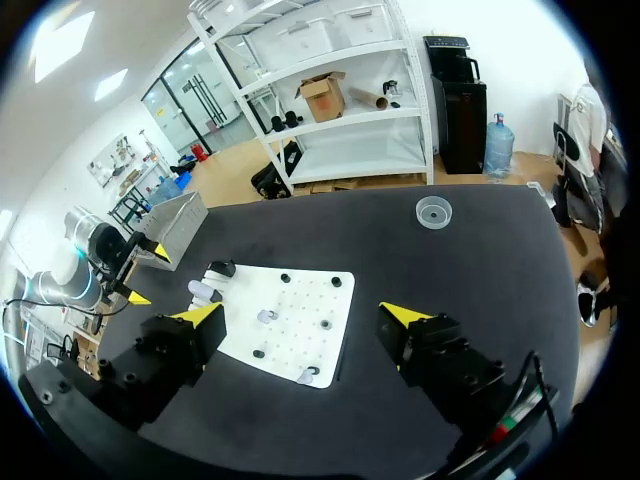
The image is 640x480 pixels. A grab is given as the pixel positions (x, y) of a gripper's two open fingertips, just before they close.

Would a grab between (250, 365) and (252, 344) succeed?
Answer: No

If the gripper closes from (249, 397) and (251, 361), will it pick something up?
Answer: No

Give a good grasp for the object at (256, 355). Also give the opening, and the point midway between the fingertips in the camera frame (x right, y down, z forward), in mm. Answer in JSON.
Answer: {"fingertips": [[260, 366], [262, 344]], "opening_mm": 32, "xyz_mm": [-62, 164, 245]}

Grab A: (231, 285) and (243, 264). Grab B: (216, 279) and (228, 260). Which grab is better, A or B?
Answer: B

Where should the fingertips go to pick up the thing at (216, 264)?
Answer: [[211, 274], [238, 272]]

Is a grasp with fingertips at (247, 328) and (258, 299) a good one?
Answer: No

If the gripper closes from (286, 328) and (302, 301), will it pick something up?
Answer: No

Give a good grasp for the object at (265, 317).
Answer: [[261, 330], [278, 305]]

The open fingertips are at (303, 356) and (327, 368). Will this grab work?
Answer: No

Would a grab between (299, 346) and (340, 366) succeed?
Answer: No

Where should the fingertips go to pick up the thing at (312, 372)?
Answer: [[292, 367], [322, 387]]

